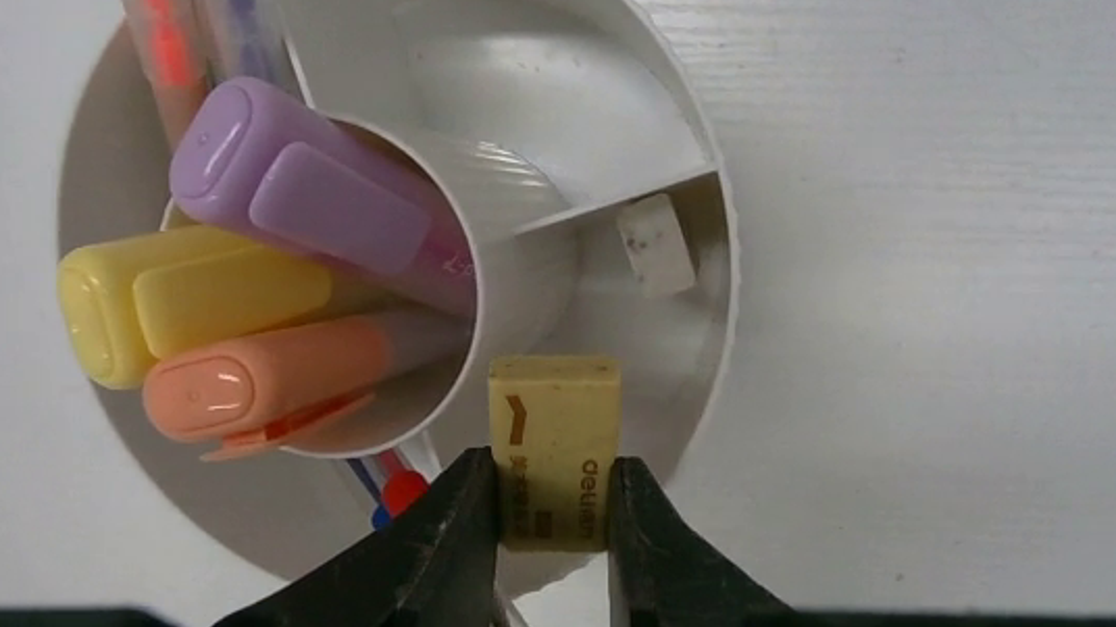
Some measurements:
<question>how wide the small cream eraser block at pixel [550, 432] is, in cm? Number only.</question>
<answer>2.1</answer>
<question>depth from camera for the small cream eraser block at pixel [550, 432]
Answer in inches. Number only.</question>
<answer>5.2</answer>
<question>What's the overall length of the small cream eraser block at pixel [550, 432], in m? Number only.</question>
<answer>0.034</answer>
